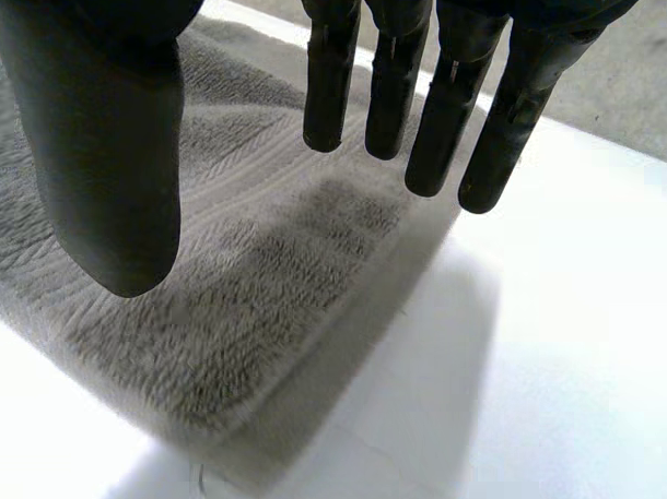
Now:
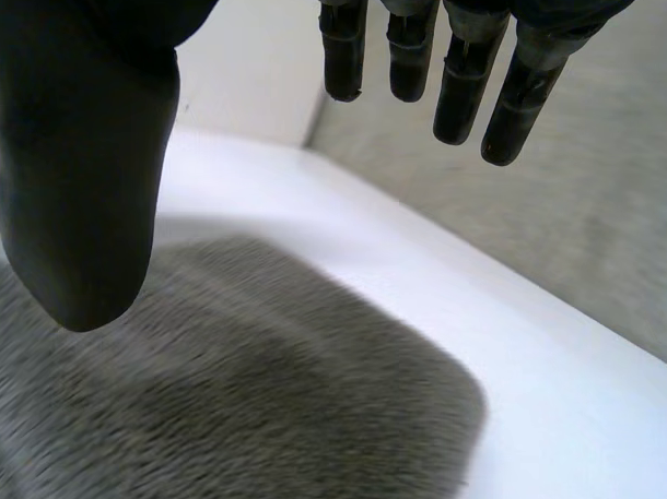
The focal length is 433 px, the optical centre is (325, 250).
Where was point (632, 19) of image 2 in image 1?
out of view
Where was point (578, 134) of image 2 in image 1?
out of view
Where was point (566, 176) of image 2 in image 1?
out of view
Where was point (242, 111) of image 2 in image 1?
out of view
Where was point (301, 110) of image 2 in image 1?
out of view
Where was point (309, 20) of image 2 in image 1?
out of view
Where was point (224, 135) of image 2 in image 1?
out of view
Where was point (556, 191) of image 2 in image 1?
out of view
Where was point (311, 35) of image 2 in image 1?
out of view
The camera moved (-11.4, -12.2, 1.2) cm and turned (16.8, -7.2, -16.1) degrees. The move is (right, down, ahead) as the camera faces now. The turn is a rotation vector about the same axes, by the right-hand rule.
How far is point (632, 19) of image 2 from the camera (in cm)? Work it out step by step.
Match in image 1: out of view, so can't triangulate
Depth ≈ 55.0 cm
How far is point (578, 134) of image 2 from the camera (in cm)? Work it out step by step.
Match in image 1: out of view, so can't triangulate
Depth ≈ 59.8 cm
